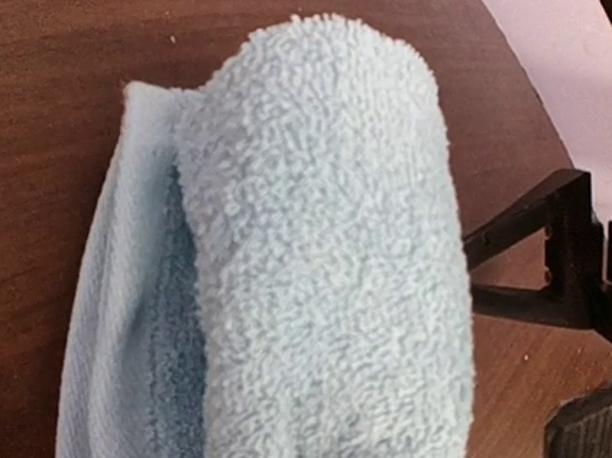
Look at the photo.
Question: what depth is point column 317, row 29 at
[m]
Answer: Approx. 0.084m

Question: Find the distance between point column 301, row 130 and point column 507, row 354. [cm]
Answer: Approx. 17.8cm

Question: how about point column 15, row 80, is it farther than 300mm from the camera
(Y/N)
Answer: N

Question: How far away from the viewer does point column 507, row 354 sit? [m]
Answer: Approx. 0.210m

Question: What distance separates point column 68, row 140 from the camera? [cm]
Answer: Approx. 12.5cm

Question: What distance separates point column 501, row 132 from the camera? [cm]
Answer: Approx. 30.5cm

